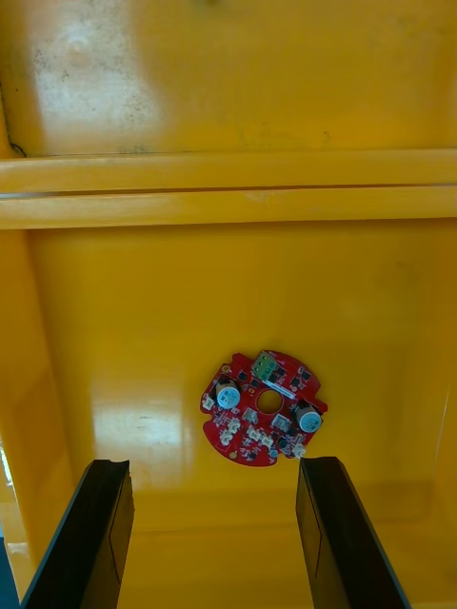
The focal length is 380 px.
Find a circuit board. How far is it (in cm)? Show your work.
Pixel: (263, 407)
Opposite edges: (232, 461), (290, 357)
Size in pixels = sqrt((290 - 232)^2 + (461 - 357)^2) = 119 px
Physical size: about 9.0 cm
Distance from the camera = focal length * physical size / size in pixels = 380 * 9.0 / 119 = 28.7 cm
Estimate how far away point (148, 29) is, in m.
0.209
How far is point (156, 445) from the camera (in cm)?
29.5
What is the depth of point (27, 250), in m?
0.242
